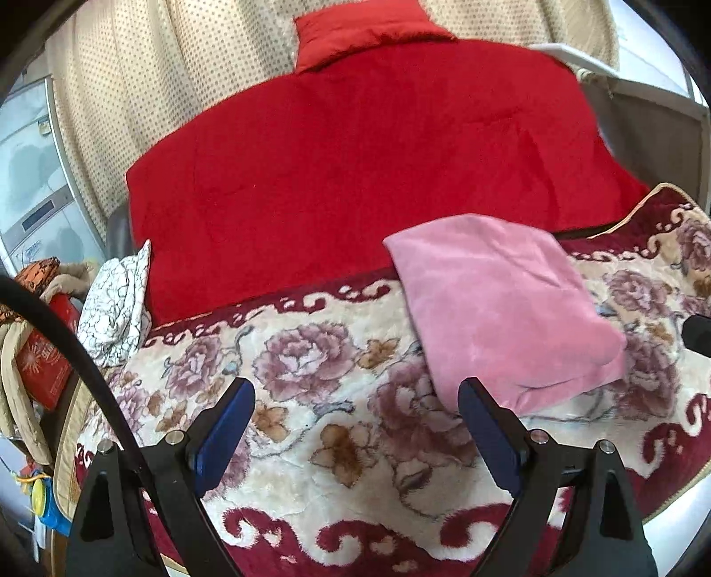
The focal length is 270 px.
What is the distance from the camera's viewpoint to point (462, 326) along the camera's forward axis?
22.5cm

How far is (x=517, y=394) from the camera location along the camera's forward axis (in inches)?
7.17

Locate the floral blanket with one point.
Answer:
(311, 443)

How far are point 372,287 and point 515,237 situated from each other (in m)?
0.22

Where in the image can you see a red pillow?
(364, 33)

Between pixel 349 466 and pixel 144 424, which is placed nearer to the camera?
pixel 349 466

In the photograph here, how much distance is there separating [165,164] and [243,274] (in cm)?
44.8

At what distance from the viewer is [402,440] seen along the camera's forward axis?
22.7 centimetres

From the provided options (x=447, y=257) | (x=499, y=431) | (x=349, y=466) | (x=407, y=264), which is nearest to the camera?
(x=499, y=431)

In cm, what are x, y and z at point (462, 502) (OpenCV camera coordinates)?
(8.6, 15.6, 16.1)

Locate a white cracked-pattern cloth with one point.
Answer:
(118,306)

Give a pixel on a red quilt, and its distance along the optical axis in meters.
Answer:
(364, 178), 0.486 meters

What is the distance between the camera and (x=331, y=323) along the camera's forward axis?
0.38m

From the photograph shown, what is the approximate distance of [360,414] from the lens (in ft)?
0.88

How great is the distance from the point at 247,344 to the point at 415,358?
0.25 metres

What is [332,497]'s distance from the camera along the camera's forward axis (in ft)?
0.66

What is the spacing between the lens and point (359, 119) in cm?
46.9

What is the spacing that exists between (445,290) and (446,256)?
0.169 feet

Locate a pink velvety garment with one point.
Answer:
(501, 306)

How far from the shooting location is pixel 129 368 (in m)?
0.45

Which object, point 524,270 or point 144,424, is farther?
point 144,424

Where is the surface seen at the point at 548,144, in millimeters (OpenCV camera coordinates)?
(418, -346, 399)
